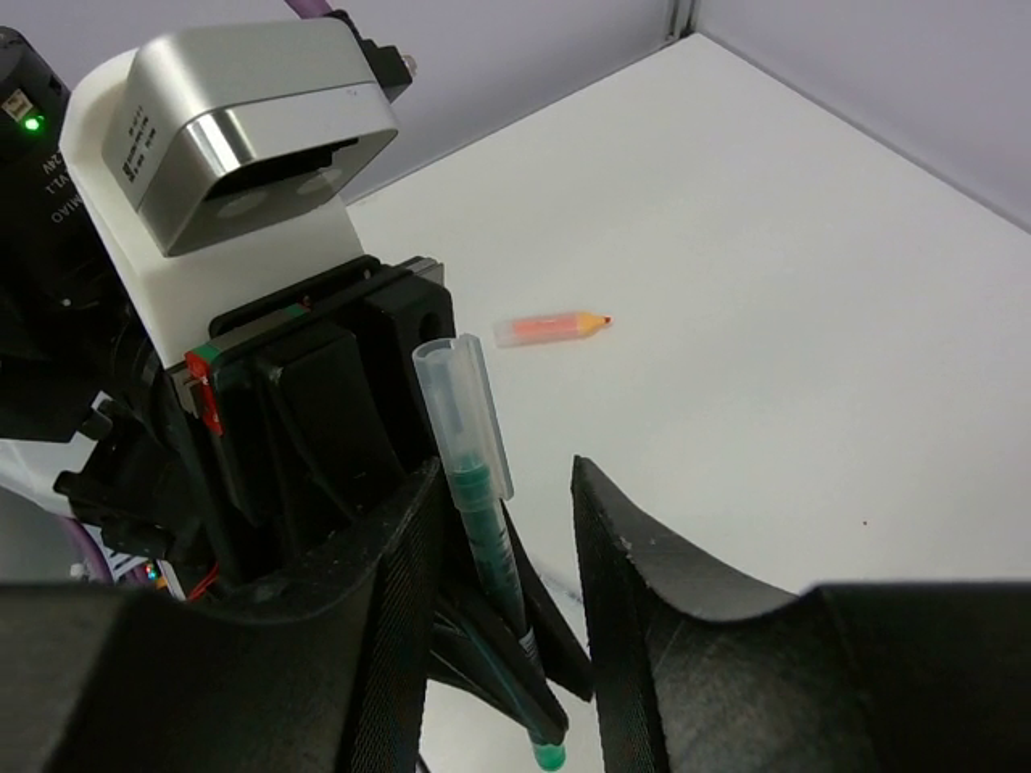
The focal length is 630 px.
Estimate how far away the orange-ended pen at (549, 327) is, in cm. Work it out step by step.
Actual size ~ 10.4 cm
Edges: (495, 335), (611, 320)
Apparent size = sqrt((611 - 495)**2 + (335 - 320)**2) = 117 px
Distance from the camera = focal length * actual size / apparent size = 630 * 10.4 / 117 = 56.0 cm
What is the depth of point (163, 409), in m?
0.186
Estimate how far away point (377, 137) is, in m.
0.121
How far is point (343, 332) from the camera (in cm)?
14.0
